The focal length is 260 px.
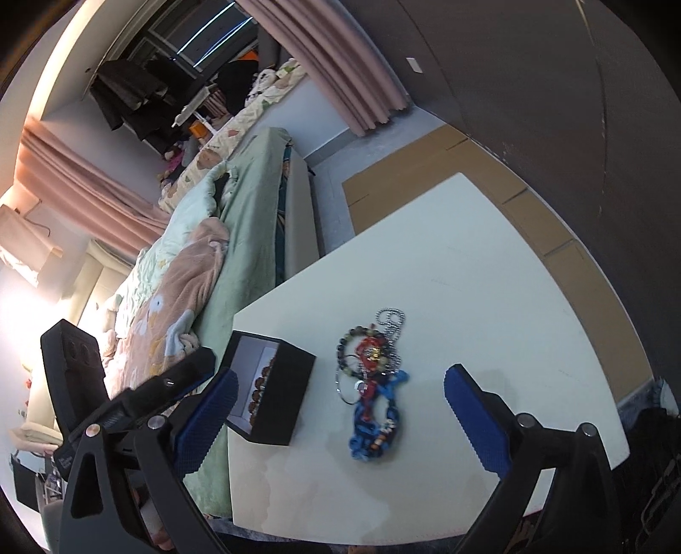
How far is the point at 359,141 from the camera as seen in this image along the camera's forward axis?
153.7cm

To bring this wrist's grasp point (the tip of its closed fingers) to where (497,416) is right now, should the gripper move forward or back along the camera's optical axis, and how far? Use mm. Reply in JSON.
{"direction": "back", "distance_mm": 61}

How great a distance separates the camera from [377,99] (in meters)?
1.26

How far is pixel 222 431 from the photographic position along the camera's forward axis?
1.135 ft

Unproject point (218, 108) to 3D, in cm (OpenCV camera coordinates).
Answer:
(-110.3, -165.0, 174.4)

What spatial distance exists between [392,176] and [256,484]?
4.097 feet

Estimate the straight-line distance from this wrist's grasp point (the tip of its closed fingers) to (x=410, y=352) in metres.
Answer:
0.13

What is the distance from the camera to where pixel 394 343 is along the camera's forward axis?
0.26 metres

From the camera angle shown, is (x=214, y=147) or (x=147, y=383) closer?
(x=147, y=383)

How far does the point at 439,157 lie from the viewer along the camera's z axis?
3.341 feet

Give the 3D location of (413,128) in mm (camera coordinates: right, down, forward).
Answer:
(423, -938, 1252)

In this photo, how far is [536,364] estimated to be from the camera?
0.16m

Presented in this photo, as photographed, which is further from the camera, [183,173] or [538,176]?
[183,173]

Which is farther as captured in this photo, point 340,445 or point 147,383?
point 340,445

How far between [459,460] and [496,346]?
0.10m

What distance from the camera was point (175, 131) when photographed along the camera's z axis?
163.9 cm

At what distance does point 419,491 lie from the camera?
6.52 inches

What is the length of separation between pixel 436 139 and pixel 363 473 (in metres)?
1.36

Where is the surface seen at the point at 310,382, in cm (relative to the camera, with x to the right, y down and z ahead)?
(-3.5, 10.6, 29.4)

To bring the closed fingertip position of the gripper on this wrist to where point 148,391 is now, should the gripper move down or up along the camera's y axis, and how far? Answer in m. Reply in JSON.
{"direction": "down", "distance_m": 0.023}

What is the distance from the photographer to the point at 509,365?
0.575 feet

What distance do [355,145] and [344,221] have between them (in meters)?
0.74

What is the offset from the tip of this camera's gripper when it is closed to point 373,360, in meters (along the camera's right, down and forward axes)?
(0.031, 0.030, 0.119)

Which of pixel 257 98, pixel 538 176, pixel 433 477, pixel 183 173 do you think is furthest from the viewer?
pixel 183 173

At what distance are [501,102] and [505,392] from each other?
820 millimetres

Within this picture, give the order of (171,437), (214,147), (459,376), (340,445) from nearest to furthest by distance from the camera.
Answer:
1. (171,437)
2. (459,376)
3. (340,445)
4. (214,147)
